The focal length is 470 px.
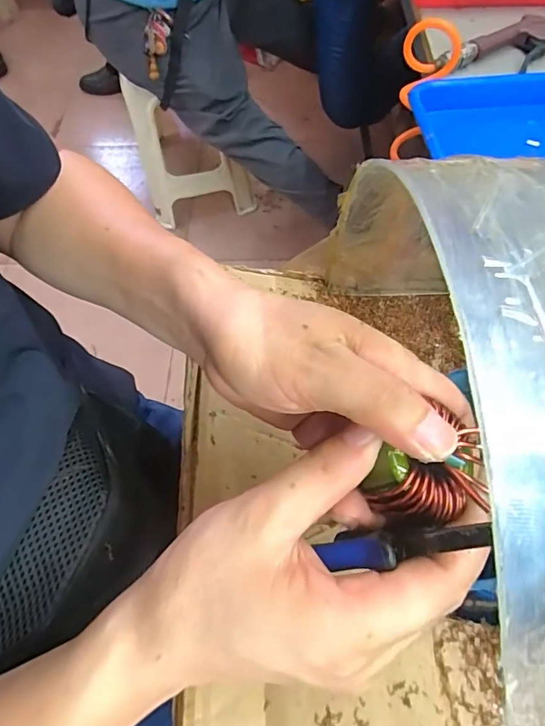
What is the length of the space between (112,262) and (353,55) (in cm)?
102.4

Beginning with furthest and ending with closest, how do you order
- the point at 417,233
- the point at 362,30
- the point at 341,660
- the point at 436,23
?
the point at 362,30
the point at 436,23
the point at 417,233
the point at 341,660

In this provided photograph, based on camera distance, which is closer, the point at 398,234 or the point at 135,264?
the point at 135,264

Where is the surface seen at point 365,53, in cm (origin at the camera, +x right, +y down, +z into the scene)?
(21.1, -70.5, 100.7)

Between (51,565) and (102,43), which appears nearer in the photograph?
(51,565)

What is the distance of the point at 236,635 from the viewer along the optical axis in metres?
0.171

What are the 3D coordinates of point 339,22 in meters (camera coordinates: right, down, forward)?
(0.146, -0.737, 0.955)

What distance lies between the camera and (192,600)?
7.09 inches

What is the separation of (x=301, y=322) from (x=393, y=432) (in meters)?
0.057

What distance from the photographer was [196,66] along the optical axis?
0.883 meters

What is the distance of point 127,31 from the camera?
870 millimetres

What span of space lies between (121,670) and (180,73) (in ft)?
3.263

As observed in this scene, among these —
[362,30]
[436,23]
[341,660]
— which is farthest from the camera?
[362,30]

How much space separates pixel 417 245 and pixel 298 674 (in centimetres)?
25.3

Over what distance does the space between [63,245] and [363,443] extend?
0.231m

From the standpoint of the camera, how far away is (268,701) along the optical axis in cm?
24.7

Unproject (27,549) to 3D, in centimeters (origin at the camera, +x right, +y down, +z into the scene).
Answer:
(-13.7, 10.3, 28.0)

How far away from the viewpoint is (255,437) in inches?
12.26

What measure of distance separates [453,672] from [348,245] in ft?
0.839

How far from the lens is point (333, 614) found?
6.43 inches

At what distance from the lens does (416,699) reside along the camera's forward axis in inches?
9.96

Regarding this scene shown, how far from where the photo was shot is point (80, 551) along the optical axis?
28.5 centimetres

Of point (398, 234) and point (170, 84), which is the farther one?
point (170, 84)
